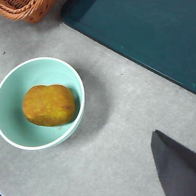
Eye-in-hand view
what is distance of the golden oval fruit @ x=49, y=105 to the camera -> Approximately 33.4 cm
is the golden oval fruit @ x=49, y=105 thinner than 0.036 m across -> No
